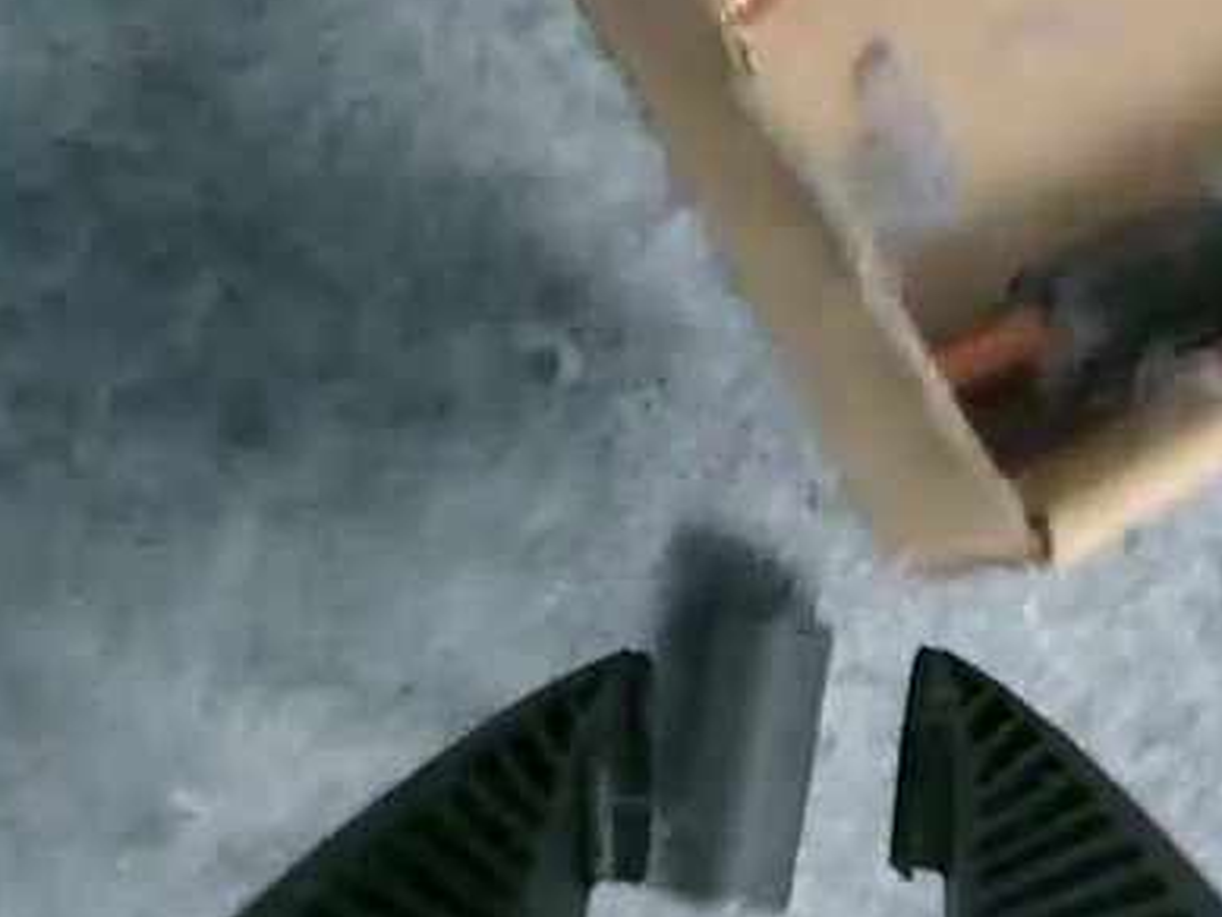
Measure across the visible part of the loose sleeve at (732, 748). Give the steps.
Real span ~ 4.4 cm
Opposite edges: (716, 902), (755, 545)
Apparent span = sqrt((755 - 716)**2 + (902 - 545)**2) = 359 px
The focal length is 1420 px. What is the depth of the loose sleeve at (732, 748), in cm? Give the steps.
Depth = focal length * real span / apparent span = 1420 * 4.4 / 359 = 17.4 cm
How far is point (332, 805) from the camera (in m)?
0.17
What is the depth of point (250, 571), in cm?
17.1
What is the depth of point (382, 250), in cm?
17.9
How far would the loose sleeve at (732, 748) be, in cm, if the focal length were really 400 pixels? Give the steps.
Depth = focal length * real span / apparent span = 400 * 4.4 / 359 = 4.9 cm
